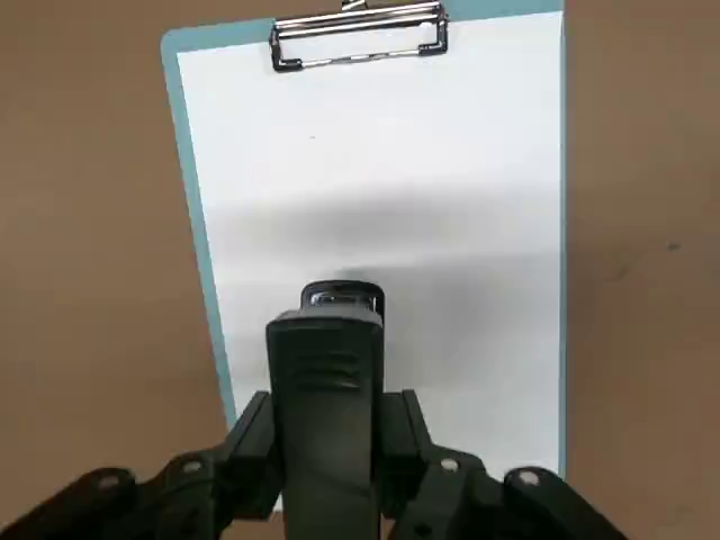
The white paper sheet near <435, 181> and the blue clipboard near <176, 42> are 0.165 m apart.
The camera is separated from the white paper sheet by 0.251 m.
